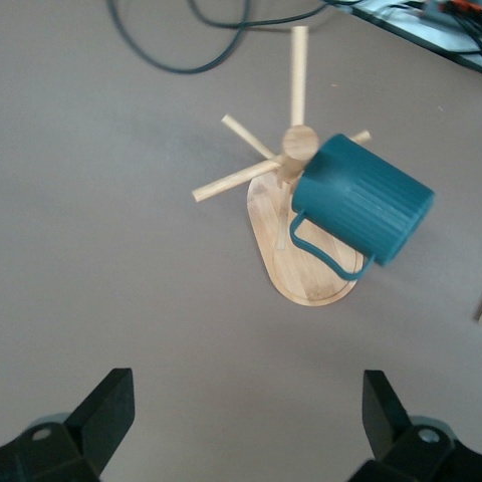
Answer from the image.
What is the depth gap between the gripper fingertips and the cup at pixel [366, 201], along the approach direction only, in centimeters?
approximately 15.4 centimeters
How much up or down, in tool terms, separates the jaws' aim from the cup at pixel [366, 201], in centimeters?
up by 8.4 centimeters
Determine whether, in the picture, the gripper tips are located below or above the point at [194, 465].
above
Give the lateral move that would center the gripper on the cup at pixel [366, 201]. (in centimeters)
right by 8.5 centimeters
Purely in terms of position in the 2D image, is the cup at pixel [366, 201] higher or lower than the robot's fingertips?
higher
